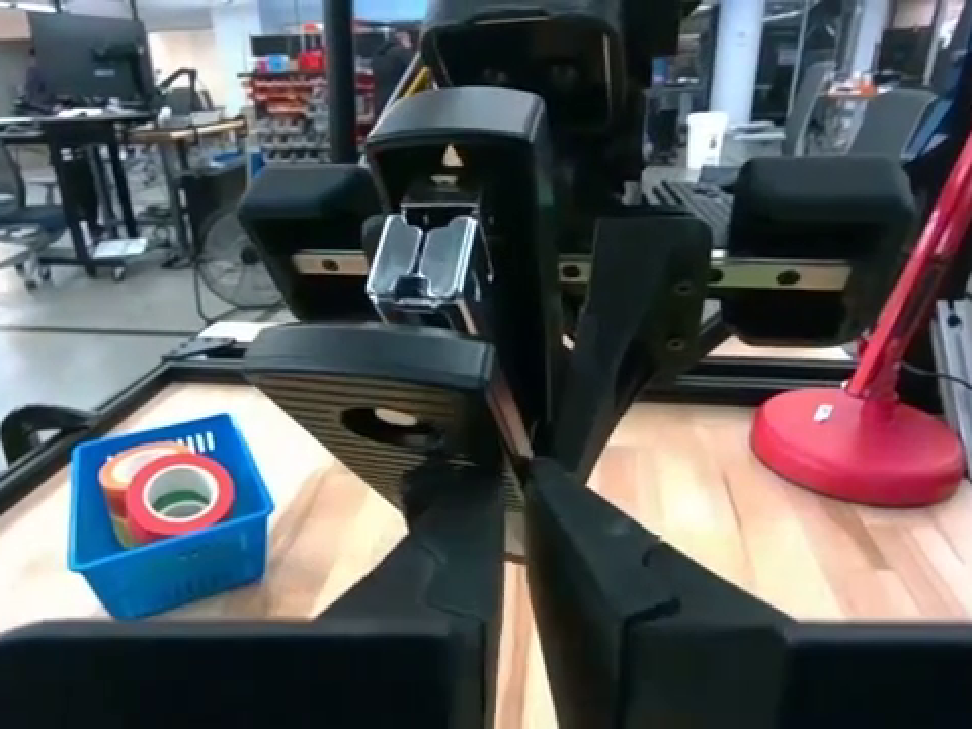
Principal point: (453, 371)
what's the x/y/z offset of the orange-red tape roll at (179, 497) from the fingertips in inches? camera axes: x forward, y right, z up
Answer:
(12.6, -7.5, -2.5)
